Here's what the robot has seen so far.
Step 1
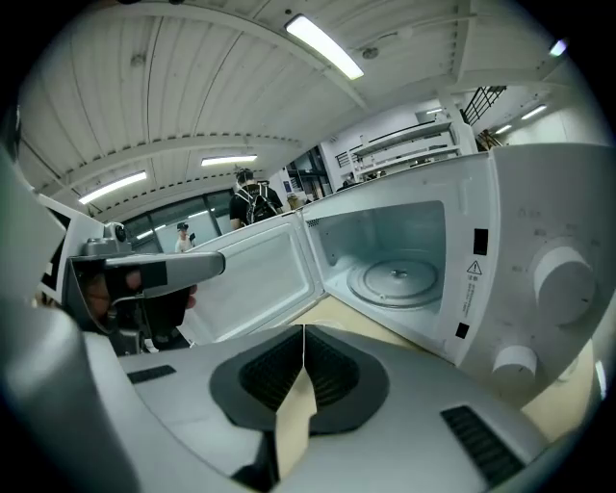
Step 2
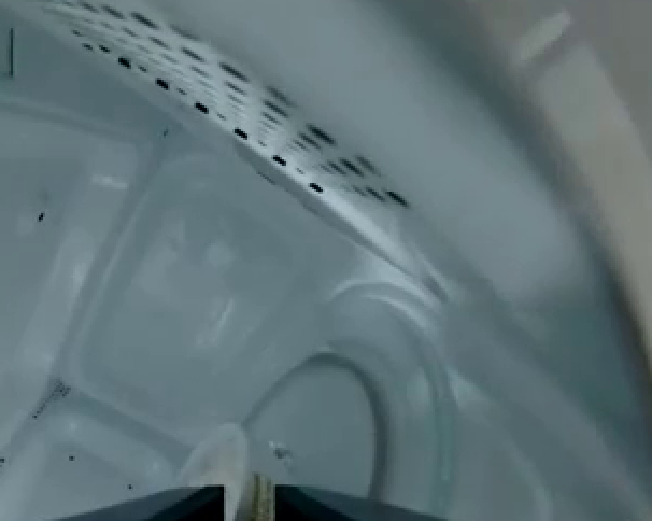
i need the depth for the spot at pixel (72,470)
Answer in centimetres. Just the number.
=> 19.7
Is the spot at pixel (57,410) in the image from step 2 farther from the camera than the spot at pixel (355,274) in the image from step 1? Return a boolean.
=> False
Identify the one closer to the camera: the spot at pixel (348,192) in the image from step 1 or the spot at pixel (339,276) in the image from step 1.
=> spot at pixel (348,192) in the image from step 1
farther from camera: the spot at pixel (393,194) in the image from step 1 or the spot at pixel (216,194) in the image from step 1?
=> spot at pixel (216,194) in the image from step 1
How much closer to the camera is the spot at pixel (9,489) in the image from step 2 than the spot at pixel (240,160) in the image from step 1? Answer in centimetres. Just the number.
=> 248.0
